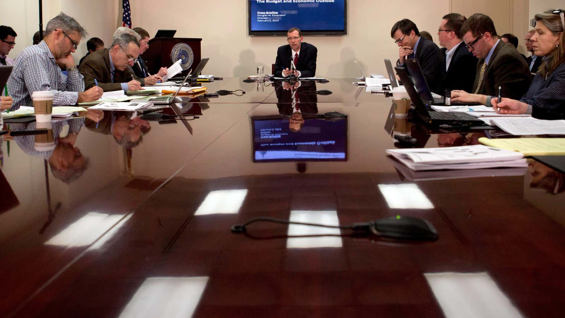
From the viewpoint of this photo, the man in dark suit at pixel column 492, row 64 is 446 centimeters away.
The vector from the man in dark suit at pixel column 492, row 64 to the man with gray hair at pixel column 48, row 69 has a length of 255 centimeters.
In this image, the depth of pixel column 120, row 42 is roughly 563 centimeters.
Measured from the camera, the man with gray hair at pixel column 48, row 69 is 443 centimeters away.
In terms of distance to the camera, between pixel column 341, row 265 and pixel column 27, row 86 the larger belongs to pixel column 27, row 86.
The camera sees pixel column 459, row 66 at a depth of 545 centimeters.
